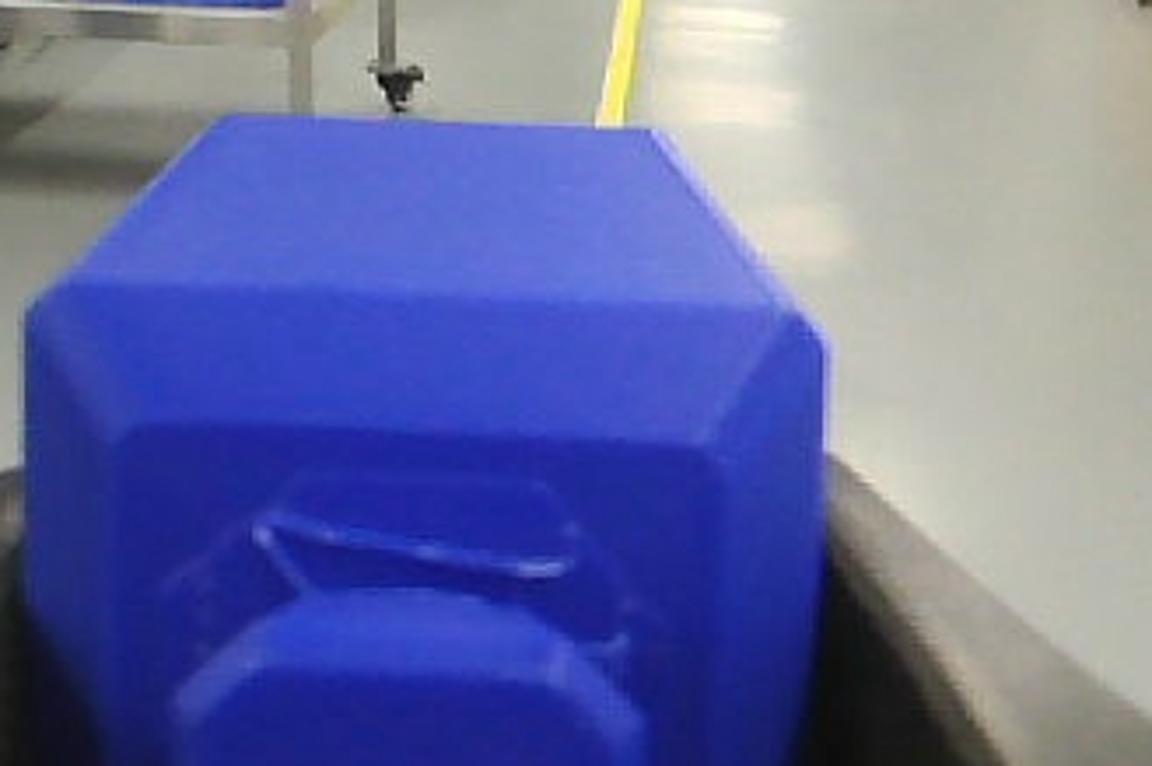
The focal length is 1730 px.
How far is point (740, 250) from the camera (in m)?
0.11
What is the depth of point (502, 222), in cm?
11.3
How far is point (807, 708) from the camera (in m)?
0.10
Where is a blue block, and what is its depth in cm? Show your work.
Pixel: (526, 407)
Edge pixels: (25, 580), (817, 592)
Size in pixels = √((817 - 25)² + (592 - 580)²) = 792 px
Real size ≈ 4.5 cm
Distance = focal length × real size / size in pixels = 1730 × 4.5 / 792 = 9.8 cm
